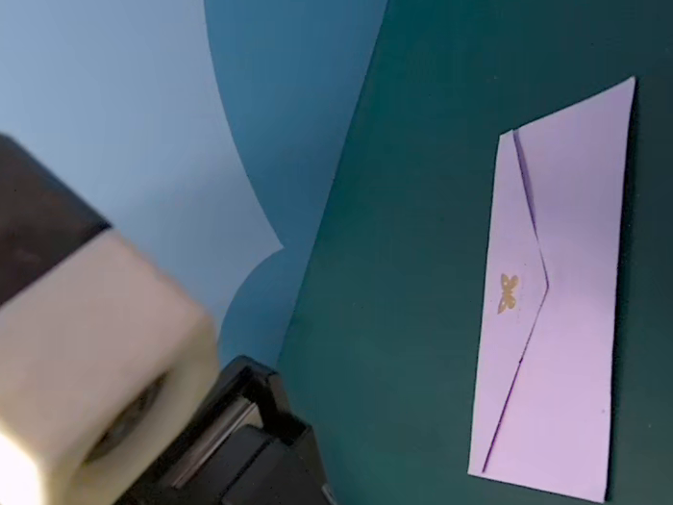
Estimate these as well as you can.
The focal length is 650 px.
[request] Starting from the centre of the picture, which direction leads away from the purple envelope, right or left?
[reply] Left.
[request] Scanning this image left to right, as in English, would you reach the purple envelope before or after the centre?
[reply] After.
